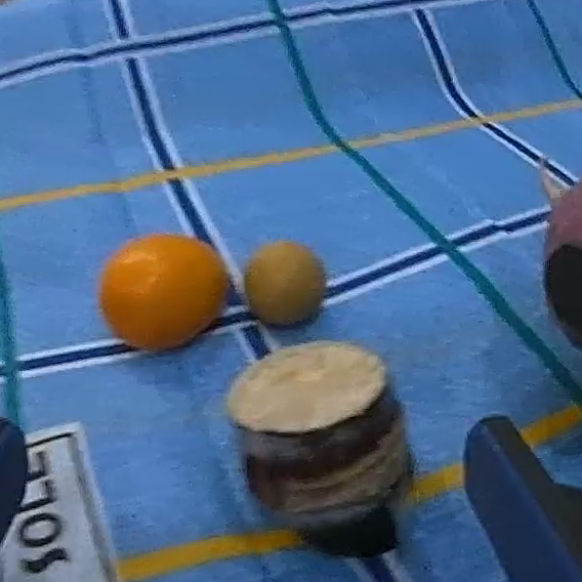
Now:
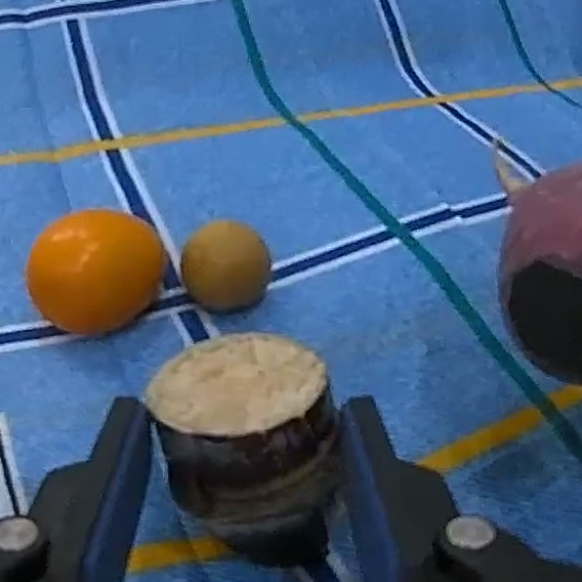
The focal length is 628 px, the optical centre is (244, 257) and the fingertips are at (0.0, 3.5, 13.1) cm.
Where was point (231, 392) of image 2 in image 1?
[300, 393]
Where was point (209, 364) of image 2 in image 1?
[283, 368]
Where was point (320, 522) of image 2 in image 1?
[385, 513]
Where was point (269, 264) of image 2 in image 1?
[325, 282]
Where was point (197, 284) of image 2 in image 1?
[258, 301]
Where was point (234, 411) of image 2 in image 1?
[301, 409]
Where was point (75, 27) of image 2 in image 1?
[134, 65]
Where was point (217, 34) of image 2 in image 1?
[269, 67]
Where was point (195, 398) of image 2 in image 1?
[268, 399]
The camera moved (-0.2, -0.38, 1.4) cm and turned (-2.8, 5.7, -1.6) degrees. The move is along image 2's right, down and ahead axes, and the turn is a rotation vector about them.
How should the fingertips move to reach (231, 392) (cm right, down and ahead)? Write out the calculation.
In image 1: (300, 393)
Lens distortion: small
Corrected for the turn = (300, 393) rotated by (2.8, -5.7, 1.6) degrees = (234, 361)
Disparity in y = 361 − 392 = -31 px
Pixels from centre = 361 − 257 = 104 px
Depth = (focal length × move down − pixels from centre × move ahead) / disparity = (628 × (-0.38) − 104 × 1.4) / (-31) = (-238.64 − 145.6) / (-31) = -384.24 / (-31) = 12.4 cm
Right of the camera = (x − centre x) × depth / focal length = (231 − 244) × 12.4 / 628 = -0.3 cm
Down from the camera = (y − centre y) × depth / focal length = (392 − 257) × 12.4 / 628 = 2.7 cm
Offset = (right, down, depth) − fingertips = (-0.3, 2.7, 12.4) − (0.0, 3.5, 13.1) = (-0.3, -0.8, -0.7) cm
Would the fingertips close on that exact spot? yes
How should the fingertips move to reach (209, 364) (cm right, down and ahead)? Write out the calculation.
In image 1: (283, 368)
Lens distortion: small
Corrected for the turn = (283, 368) rotated by (2.8, -5.7, 1.6) degrees = (218, 337)
Disparity in y = 337 − 364 = -27 px
Pixels from centre = 337 − 257 = 80 px
Depth = (focal length × move down − pixels from centre × move ahead) / disparity = (628 × (-0.38) − 80 × 1.4) / (-27) = (-238.64 − 112) / (-27) = -350.64 / (-27) = 13.0 cm
Right of the camera = (x − centre x) × depth / focal length = (209 − 244) × 13.0 / 628 = -0.7 cm
Down from the camera = (y − centre y) × depth / focal length = (364 − 257) × 13.0 / 628 = 2.2 cm
Offset = (right, down, depth) − fingertips = (-0.7, 2.2, 13.0) − (0.0, 3.5, 13.1) = (-0.7, -1.3, -0.1) cm
Would the fingertips close on that exact spot? maybe
